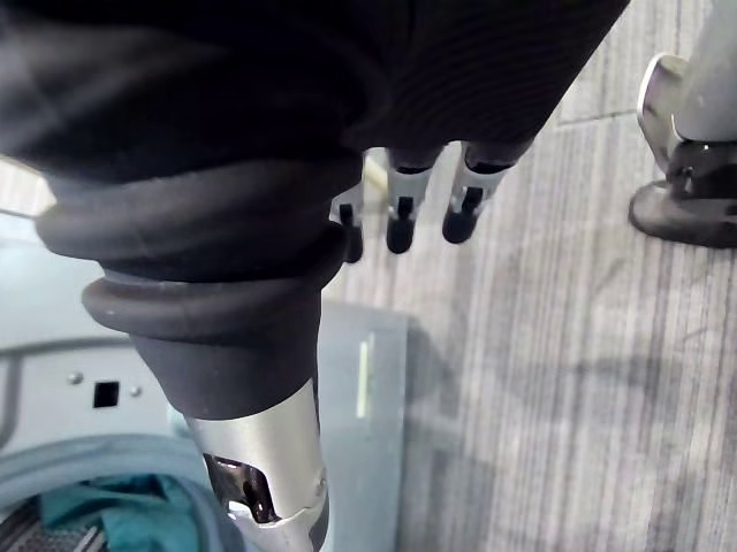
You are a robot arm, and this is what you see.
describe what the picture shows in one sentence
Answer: A robot's black and silver hand hangs over an open washer with teal fabric inside, with a streaky grey floor to the right and part of a grey and black robot-like foot at the right edge.
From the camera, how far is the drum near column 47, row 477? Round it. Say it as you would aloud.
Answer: twenty centimetres
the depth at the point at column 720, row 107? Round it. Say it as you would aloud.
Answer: twenty-seven centimetres
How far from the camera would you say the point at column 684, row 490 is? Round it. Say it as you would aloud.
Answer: thirty-nine centimetres
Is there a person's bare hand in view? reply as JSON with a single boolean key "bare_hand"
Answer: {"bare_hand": false}
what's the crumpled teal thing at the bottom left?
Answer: a piece of cloth
